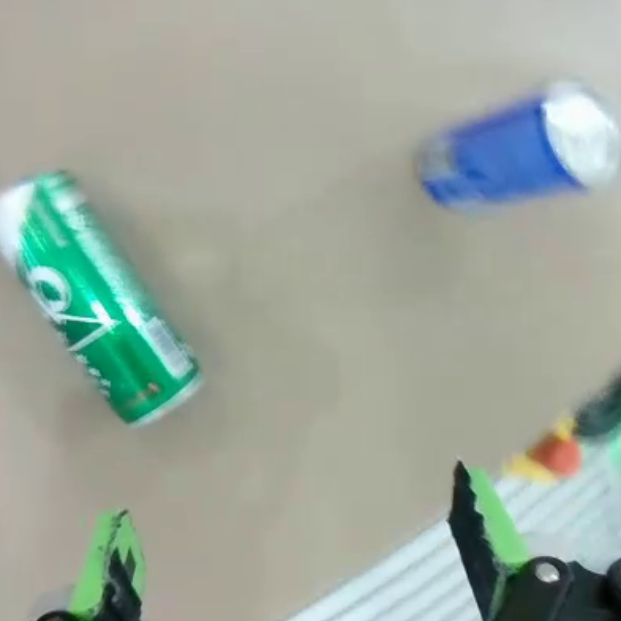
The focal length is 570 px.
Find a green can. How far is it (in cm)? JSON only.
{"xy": [46, 231], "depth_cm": 25.3}
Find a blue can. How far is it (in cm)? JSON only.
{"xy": [555, 141], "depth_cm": 22.3}
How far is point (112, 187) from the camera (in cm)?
30.6
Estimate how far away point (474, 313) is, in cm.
36.9
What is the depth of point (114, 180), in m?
0.306
